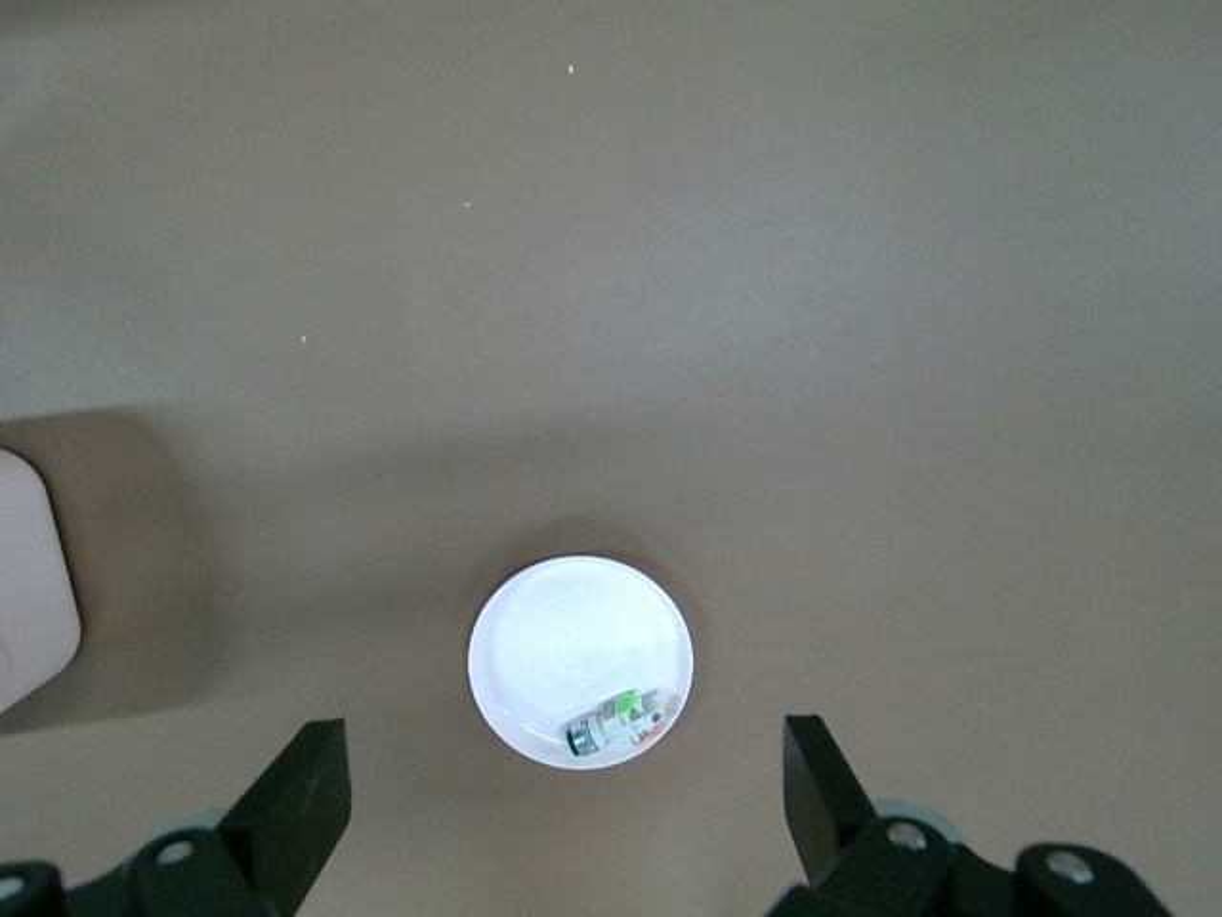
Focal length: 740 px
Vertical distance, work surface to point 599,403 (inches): 0.0
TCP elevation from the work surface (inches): 17.4
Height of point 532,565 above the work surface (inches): 0.6
